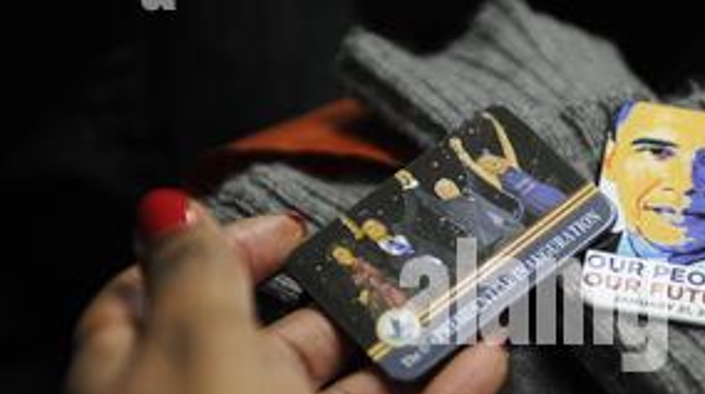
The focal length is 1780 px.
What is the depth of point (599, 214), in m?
0.56
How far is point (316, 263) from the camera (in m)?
0.55
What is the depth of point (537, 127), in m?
0.58
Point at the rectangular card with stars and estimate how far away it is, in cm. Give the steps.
Position in the image: (450, 244)
Edge pixels: (331, 315), (572, 169)
Size in the image = √((572 - 331)² + (315 - 169)²) = 282 px
Real size ≈ 8.8 cm
Depth = focal length · real size / size in the image = 1780 · 8.8 / 282 = 55.5 cm
